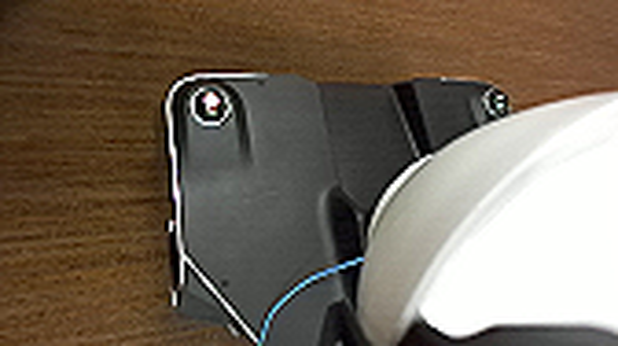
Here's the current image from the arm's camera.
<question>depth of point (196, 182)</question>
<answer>17.1 in</answer>
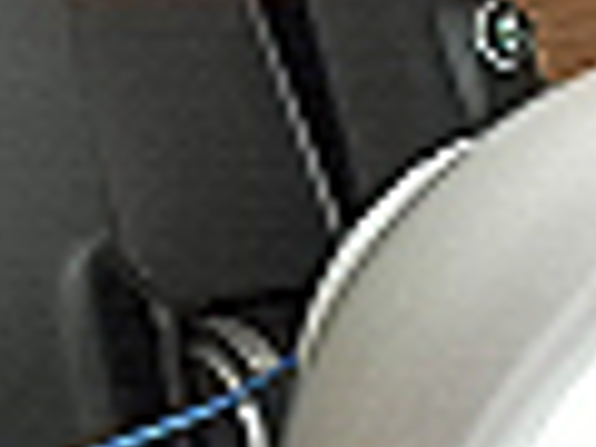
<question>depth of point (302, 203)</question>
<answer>25.2 in</answer>
